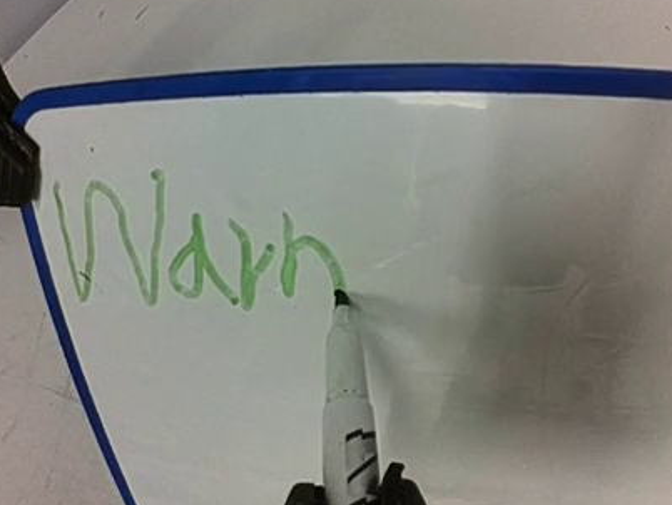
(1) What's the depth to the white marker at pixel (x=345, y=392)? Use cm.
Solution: 11.5 centimeters.
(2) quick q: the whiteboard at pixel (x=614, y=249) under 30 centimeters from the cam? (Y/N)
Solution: Y.
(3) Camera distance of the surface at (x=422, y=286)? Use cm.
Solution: 13.1 centimeters.
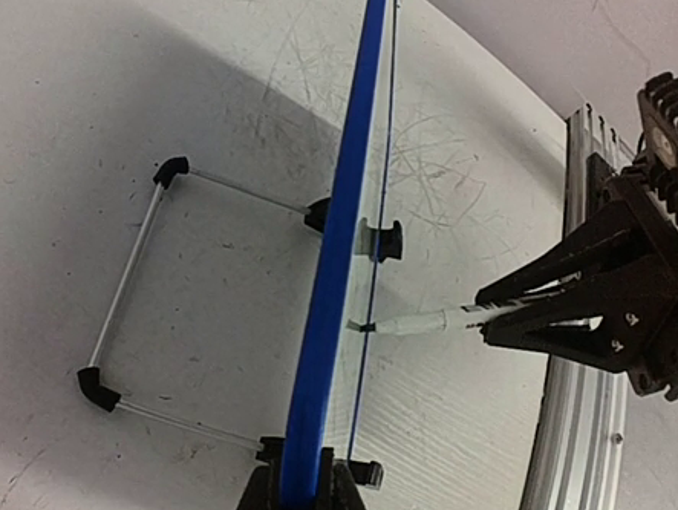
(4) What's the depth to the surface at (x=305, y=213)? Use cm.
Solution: 35.7 centimeters.
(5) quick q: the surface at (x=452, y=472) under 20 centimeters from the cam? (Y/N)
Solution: N.
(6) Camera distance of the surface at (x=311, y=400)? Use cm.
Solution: 8.0 centimeters.
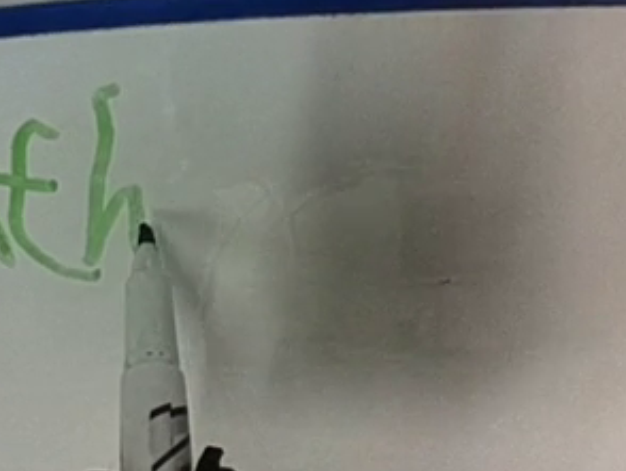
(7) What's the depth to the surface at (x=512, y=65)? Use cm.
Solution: 12.6 centimeters.
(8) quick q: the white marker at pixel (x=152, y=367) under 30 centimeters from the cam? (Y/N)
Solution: Y.
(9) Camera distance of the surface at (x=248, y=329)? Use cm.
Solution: 15.5 centimeters.
